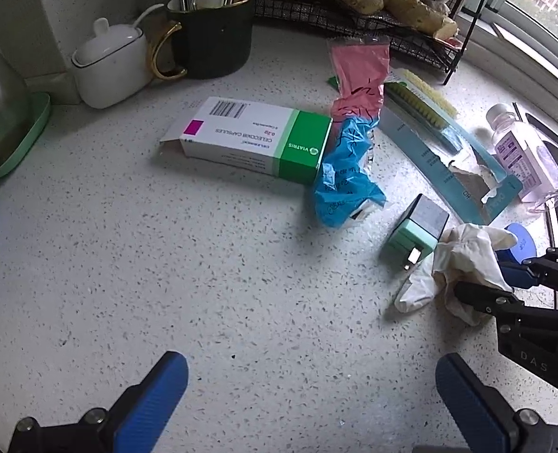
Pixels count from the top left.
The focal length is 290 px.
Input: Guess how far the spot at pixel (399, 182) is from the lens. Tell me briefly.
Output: About 22.9 centimetres from the camera.
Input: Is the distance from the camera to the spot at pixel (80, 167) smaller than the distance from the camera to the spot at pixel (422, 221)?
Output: no
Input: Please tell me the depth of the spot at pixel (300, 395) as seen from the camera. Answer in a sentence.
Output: Its depth is about 15.4 centimetres.
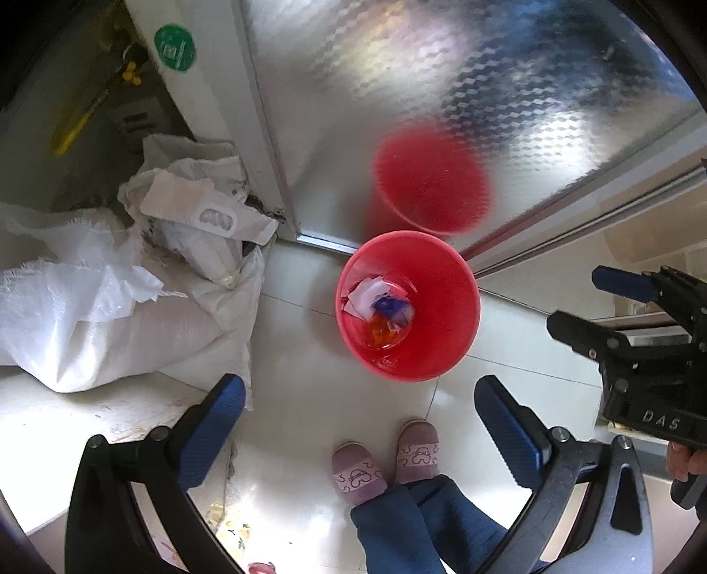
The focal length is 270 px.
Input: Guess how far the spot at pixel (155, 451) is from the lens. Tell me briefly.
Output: About 5.2 centimetres from the camera.
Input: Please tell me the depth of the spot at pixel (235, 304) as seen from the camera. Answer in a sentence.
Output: Its depth is about 42.4 centimetres.
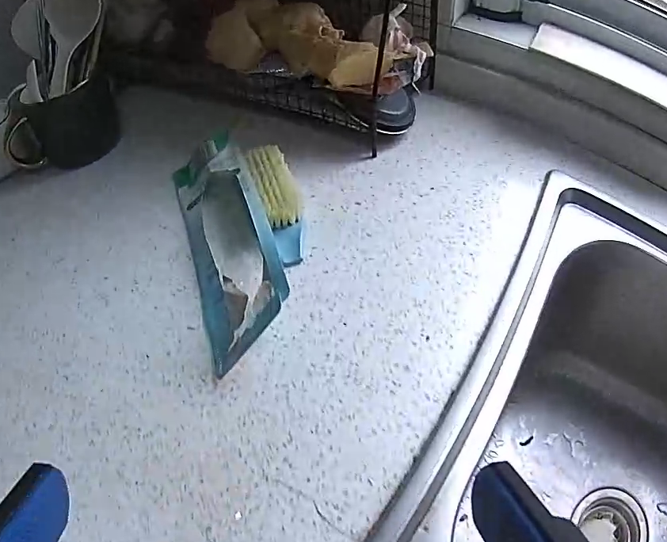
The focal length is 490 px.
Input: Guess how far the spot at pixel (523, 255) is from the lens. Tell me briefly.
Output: About 33.9 centimetres from the camera.
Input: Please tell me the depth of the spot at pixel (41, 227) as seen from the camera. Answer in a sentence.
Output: Its depth is about 37.5 centimetres.
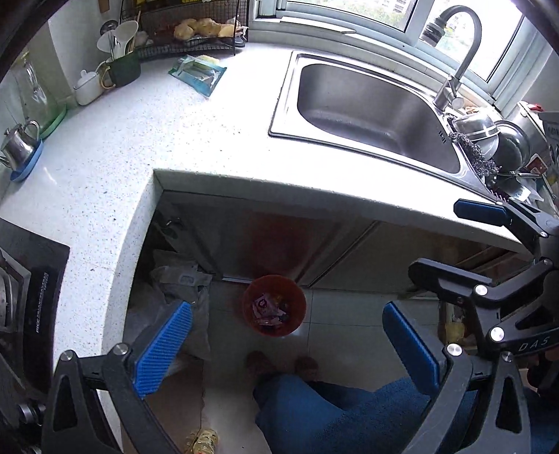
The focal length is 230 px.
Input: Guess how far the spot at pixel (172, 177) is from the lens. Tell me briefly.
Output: About 28.3 centimetres from the camera.
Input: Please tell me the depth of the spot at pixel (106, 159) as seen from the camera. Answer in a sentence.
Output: Its depth is about 27.6 centimetres.
